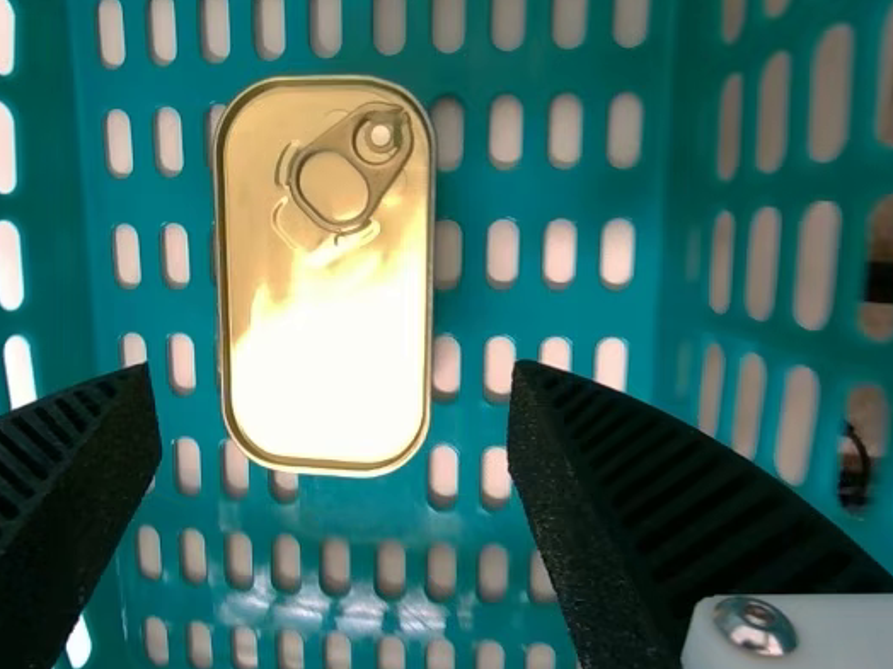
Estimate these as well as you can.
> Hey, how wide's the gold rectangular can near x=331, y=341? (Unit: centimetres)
5.9
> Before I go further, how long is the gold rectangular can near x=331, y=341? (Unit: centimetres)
10.6
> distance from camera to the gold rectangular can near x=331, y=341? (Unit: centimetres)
18.2
